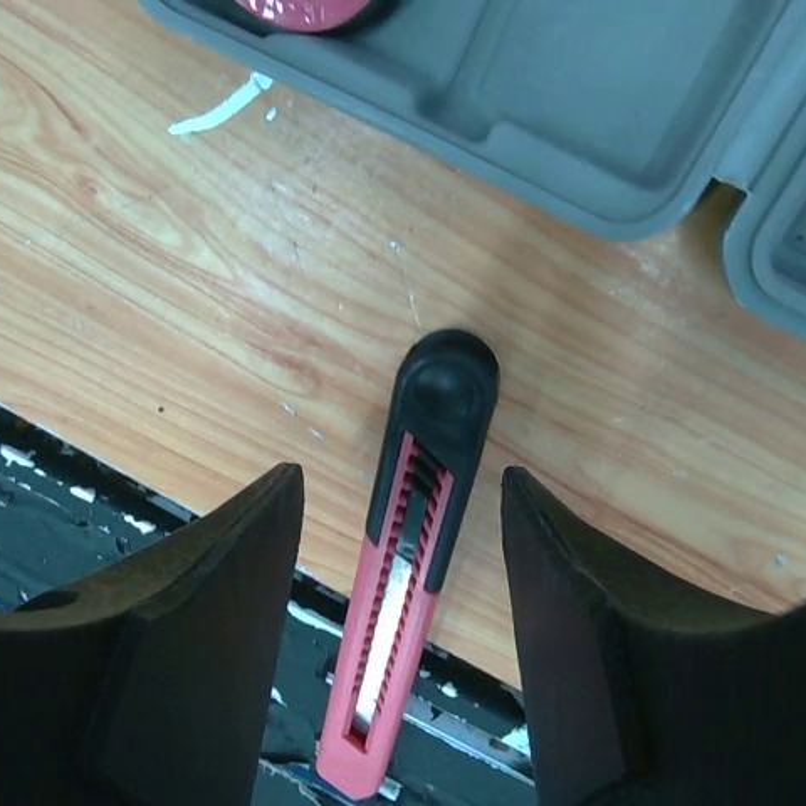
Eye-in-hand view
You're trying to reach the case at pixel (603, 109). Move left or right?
right
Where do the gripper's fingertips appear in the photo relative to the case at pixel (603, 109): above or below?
below
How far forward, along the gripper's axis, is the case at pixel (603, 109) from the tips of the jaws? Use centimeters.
5.3 centimeters
